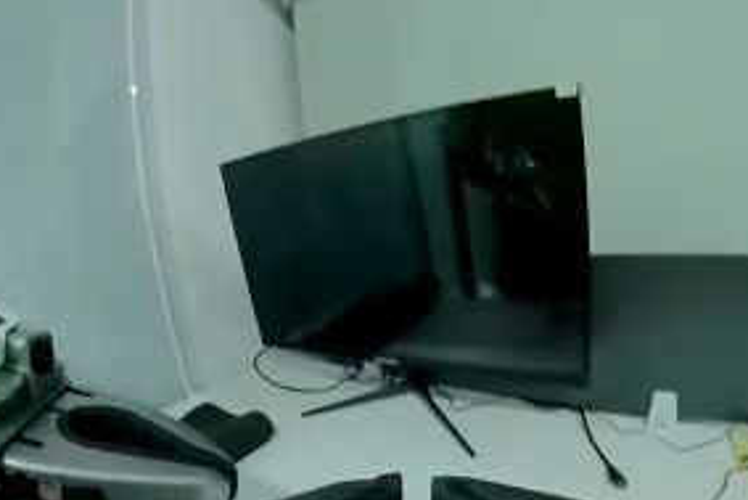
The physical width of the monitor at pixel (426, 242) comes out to 378mm.
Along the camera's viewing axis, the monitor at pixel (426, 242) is 558mm out.
